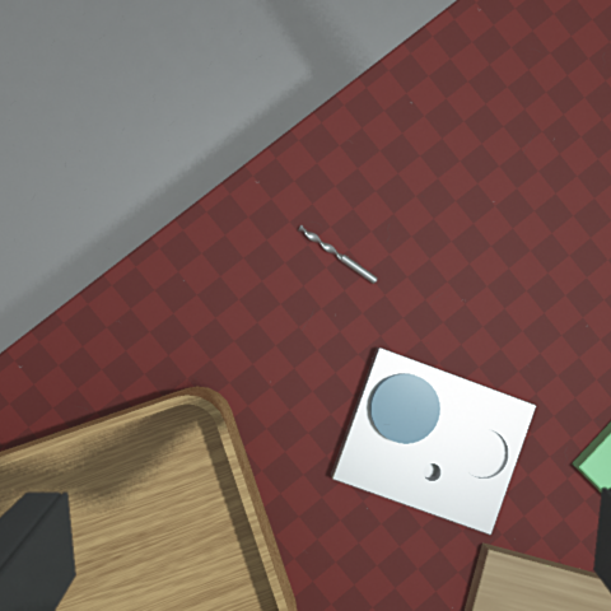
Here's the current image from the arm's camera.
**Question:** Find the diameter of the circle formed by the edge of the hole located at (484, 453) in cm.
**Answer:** 3.0

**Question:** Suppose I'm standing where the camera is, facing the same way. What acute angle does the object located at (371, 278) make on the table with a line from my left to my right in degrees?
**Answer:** 35

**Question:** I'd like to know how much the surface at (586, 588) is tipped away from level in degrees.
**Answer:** 0

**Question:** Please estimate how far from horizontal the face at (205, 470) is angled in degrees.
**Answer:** 0

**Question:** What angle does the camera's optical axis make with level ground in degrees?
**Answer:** 87

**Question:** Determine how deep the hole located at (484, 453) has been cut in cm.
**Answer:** 0.4

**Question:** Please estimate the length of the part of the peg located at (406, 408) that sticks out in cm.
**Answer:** 0.7

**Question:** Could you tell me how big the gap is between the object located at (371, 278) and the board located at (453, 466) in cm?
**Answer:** 3.8

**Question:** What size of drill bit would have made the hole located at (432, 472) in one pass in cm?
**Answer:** 1.1

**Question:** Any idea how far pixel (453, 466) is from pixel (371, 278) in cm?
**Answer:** 12.2

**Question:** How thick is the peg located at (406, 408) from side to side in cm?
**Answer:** 4.1

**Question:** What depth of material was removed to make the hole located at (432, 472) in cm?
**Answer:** 0.9

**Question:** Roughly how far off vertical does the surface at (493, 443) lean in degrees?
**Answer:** 90

